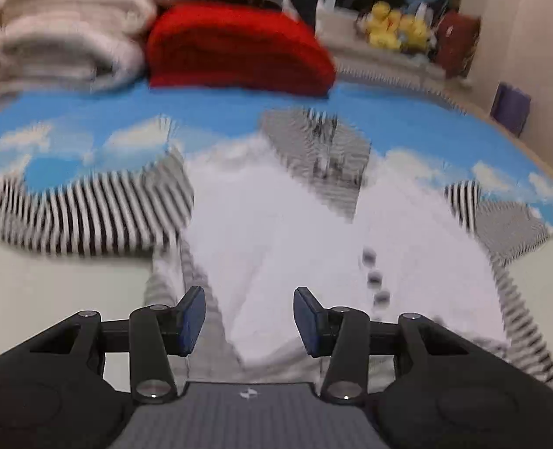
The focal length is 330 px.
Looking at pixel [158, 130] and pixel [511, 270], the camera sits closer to pixel [511, 270].
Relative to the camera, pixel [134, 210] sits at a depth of 16.7 inches.
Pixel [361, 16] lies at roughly 71.0 inches from the camera.
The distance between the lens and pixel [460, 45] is 50.7 inches.
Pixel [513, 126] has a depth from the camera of 48.7 inches.
